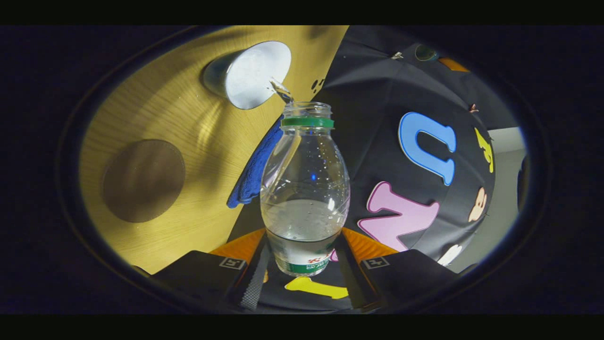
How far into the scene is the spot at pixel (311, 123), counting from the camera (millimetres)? It's about 87 millimetres away.
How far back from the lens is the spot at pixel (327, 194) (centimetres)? Looks like 9.5 centimetres.
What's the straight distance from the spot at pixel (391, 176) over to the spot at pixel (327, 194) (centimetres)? 59.8 centimetres or so.
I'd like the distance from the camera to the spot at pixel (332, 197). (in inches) That's 3.8 inches.
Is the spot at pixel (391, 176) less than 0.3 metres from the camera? no
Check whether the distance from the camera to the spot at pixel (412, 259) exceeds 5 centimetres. yes
